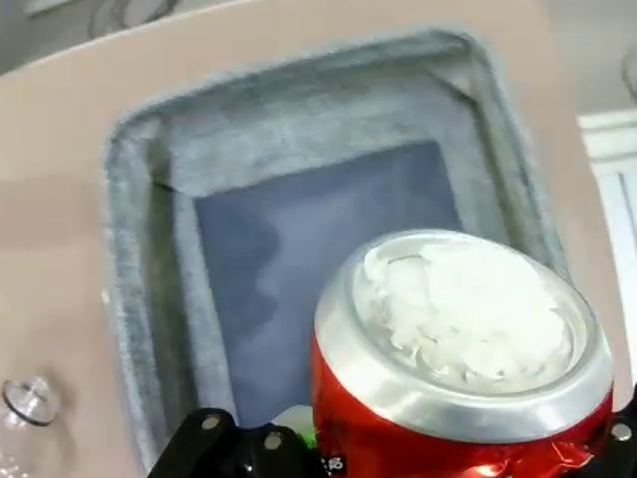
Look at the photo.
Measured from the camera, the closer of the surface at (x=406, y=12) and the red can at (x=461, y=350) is the red can at (x=461, y=350).
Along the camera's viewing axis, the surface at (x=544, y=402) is 0.082 metres out.
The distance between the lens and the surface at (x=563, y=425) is 0.082 metres.
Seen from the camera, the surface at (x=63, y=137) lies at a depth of 0.365 metres.
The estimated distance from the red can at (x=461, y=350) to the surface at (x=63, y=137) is 0.367 metres.
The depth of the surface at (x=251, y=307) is 0.318 metres.
